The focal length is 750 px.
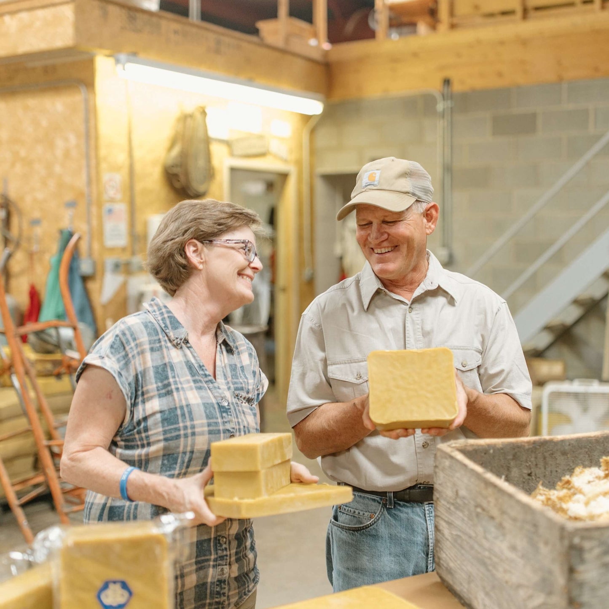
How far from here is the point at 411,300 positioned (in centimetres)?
180

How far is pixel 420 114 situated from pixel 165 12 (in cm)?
237

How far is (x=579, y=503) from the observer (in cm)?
120

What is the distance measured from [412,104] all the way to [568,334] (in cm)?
239

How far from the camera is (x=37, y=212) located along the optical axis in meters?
5.42

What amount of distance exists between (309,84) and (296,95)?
0.99 metres

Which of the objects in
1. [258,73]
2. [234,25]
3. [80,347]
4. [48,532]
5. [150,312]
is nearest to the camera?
[48,532]

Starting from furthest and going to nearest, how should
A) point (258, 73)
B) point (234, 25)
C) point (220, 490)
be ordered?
point (234, 25), point (258, 73), point (220, 490)

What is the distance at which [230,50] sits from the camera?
234 inches

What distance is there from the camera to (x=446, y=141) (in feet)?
20.9

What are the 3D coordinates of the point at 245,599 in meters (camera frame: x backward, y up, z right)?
(-1.65, -0.65, -0.13)

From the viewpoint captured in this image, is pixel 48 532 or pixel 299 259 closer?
pixel 48 532

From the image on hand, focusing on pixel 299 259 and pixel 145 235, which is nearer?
pixel 145 235

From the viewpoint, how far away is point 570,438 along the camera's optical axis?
4.72 ft

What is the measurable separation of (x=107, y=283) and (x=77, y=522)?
168 centimetres

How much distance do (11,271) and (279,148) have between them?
2.57 metres

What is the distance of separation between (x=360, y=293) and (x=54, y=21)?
3.87 m

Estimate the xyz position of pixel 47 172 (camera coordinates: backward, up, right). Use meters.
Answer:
(-5.34, 0.94, -1.84)

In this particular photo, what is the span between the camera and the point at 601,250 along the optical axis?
547cm

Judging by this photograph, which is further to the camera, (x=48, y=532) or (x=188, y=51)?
(x=188, y=51)

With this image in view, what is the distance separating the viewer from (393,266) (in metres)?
1.76

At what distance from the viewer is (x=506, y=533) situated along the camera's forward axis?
1.10 metres

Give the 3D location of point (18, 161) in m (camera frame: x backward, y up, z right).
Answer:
(-5.44, 1.04, -2.08)
